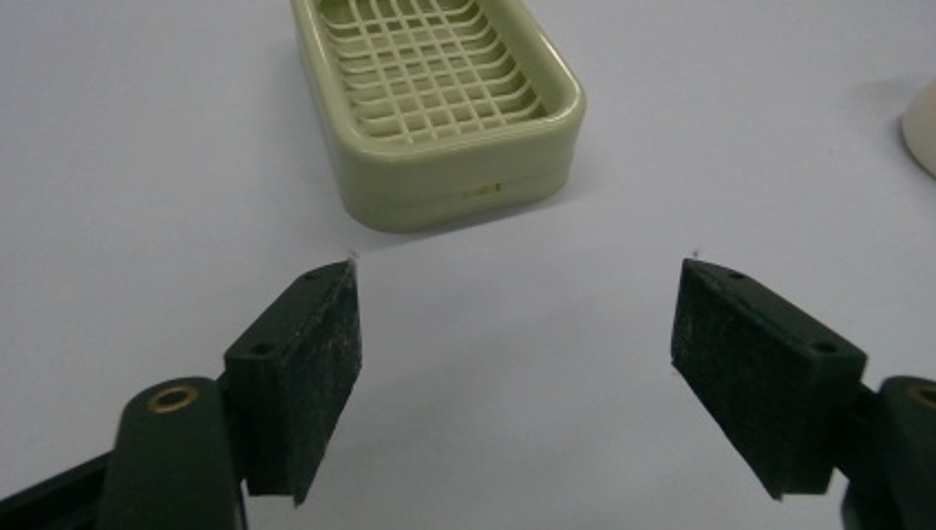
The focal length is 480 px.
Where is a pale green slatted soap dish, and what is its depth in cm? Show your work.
Pixel: (449, 96)
Endpoints: (323, 122), (563, 64)
Apparent span = sqrt((563 - 323)^2 + (122 - 64)^2) = 247 px
Actual span ≈ 8.4 cm
Depth = focal length * actual span / apparent span = 480 * 8.4 / 247 = 16.3 cm
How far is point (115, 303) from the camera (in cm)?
14.1
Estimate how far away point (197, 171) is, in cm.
17.0
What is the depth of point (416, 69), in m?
0.188
